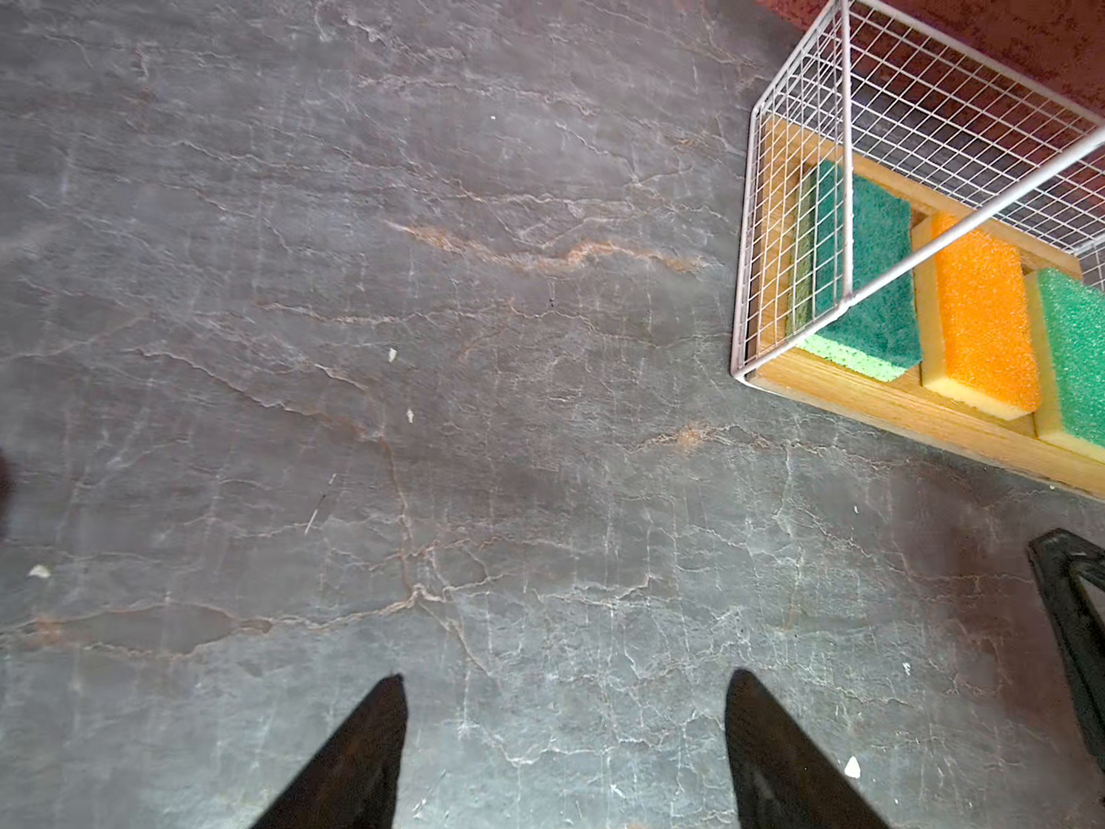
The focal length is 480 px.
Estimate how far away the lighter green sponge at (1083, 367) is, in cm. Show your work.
True span ≈ 12.3 cm
Edge pixels: (1069, 276), (1098, 462)
Span in pixels = √((1098 − 1069)² + (462 − 276)²) = 188 px
Depth = focal length × true span / span in pixels = 480 × 12.3 / 188 = 31.4 cm
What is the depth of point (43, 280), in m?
0.196
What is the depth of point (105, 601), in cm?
17.5
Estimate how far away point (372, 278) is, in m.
0.234
